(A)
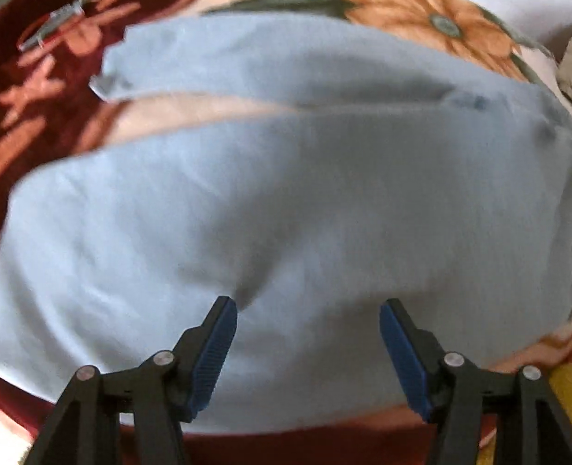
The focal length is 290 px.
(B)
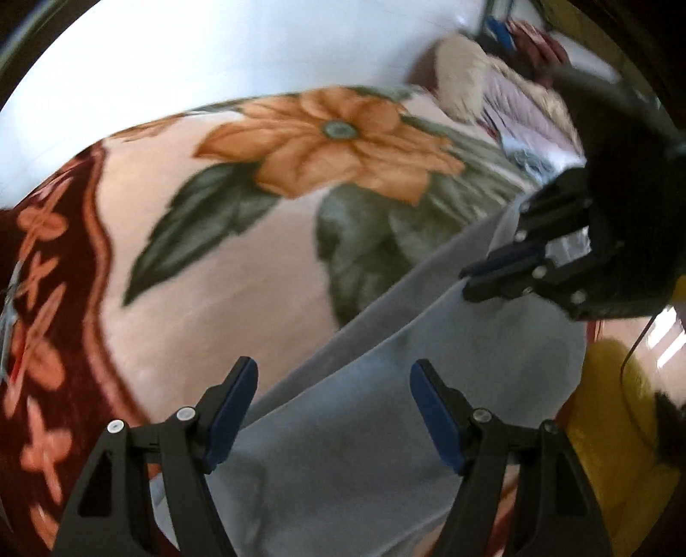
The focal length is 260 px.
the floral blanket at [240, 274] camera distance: 21 cm.
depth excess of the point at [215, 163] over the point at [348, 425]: 19 cm.
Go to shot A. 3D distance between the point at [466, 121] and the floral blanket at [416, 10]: 34 cm.
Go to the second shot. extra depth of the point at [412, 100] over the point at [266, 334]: 37 cm.
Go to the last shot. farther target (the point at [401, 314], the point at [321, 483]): The point at [401, 314].
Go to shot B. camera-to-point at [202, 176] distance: 31 cm.
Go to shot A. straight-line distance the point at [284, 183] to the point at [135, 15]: 32 cm.
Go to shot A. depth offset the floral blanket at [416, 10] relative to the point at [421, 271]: 19 cm.
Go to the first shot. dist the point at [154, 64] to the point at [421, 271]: 27 cm.
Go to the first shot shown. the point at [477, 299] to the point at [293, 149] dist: 16 cm.
